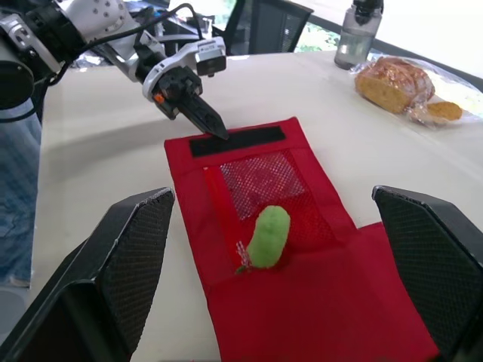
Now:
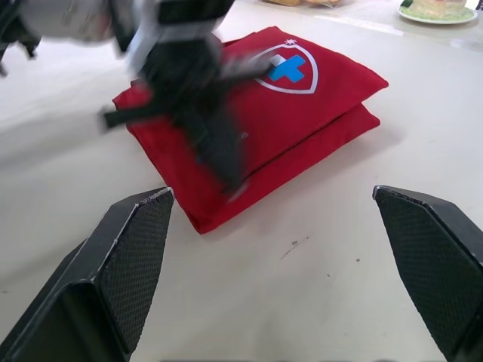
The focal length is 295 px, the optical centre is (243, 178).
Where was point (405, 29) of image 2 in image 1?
out of view
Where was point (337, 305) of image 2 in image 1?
out of view
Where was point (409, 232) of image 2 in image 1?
on the gripper
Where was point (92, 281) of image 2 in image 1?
on the gripper
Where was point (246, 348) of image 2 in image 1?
out of view
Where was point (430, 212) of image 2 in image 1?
on the gripper
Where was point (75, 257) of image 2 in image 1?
on the gripper
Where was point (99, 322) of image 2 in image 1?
on the gripper
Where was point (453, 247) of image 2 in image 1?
on the gripper
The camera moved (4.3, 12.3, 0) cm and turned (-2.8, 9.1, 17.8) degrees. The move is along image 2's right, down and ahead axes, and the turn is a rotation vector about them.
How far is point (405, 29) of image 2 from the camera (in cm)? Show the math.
In image 1: out of view, so can't triangulate
Estimated depth ≈ 45.4 cm
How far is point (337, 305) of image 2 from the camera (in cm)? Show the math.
In image 1: out of view, so can't triangulate
Estimated depth ≈ 15.2 cm
